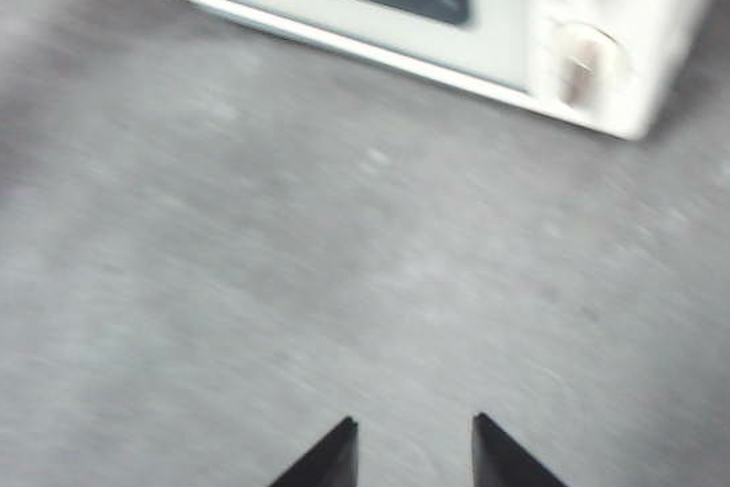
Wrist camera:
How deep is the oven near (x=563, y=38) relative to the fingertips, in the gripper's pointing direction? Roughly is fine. 9 in
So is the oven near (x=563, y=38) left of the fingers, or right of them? Right
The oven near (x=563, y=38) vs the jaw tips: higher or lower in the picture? Higher
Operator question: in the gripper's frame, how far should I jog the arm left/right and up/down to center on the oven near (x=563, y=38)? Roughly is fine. Right: 3 in, up: 3 in
